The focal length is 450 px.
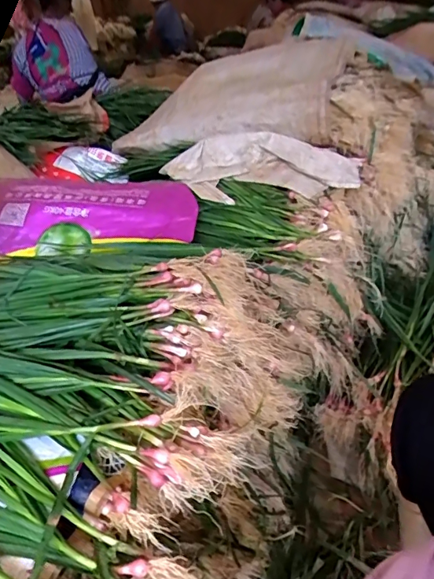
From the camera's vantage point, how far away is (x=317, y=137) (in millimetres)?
918

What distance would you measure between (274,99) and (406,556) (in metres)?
0.841

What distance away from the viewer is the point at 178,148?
3.448 ft

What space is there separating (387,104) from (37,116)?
0.862m

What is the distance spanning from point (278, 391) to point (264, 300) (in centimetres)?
15.9

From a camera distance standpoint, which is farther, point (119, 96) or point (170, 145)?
point (119, 96)

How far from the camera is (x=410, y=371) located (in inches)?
35.37

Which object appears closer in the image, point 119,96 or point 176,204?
point 176,204

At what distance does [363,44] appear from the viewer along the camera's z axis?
3.423 feet

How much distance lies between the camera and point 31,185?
0.975 meters

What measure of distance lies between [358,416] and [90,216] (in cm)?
65.2

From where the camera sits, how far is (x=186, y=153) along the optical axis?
1016 mm

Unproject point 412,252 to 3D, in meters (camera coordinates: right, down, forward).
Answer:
(0.573, -0.107, 1.327)

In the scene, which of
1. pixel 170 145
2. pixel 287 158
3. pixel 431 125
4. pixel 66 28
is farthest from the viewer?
pixel 66 28

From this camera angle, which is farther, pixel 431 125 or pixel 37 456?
pixel 431 125

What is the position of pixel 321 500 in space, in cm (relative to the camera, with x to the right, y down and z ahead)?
(19.5, 39.6, 84.8)

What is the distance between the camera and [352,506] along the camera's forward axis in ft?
2.725

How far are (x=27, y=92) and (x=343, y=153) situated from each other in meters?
1.953

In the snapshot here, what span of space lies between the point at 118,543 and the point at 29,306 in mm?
329

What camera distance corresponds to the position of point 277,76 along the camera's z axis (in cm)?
99.5

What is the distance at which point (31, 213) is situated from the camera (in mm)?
895

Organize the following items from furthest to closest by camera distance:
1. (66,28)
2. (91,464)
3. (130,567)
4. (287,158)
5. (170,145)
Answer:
(66,28) > (170,145) > (287,158) > (91,464) > (130,567)

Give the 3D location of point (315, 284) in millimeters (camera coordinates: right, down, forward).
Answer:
(185, -10, 848)
